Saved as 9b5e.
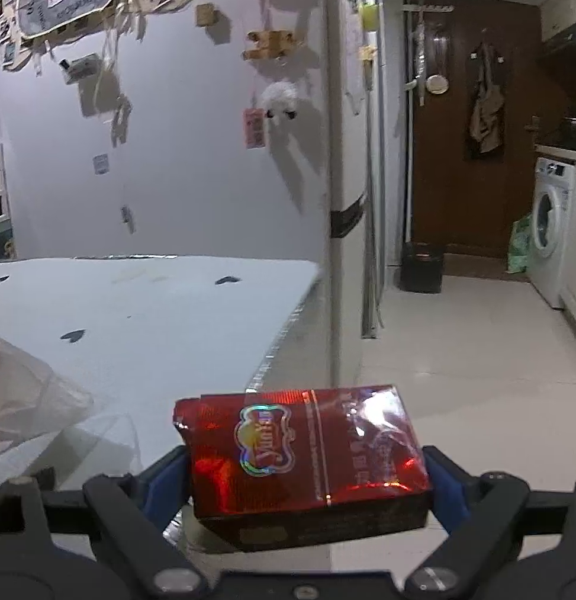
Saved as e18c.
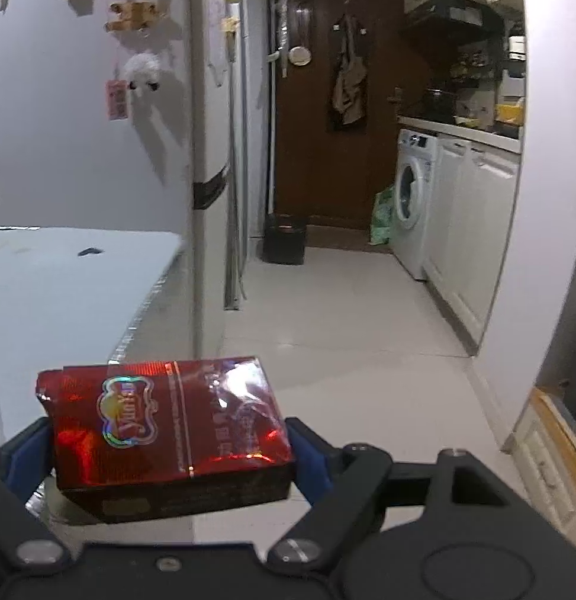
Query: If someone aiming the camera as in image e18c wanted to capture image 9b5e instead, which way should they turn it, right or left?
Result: Left
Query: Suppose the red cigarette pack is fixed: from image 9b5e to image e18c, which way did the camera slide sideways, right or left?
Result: Right
